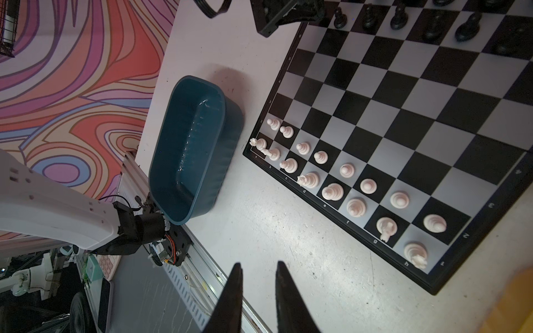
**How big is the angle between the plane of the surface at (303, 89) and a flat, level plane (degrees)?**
1°.

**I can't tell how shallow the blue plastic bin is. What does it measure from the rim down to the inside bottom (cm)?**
6 cm.

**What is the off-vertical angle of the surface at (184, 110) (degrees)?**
6°.

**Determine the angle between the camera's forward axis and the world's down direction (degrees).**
31°.

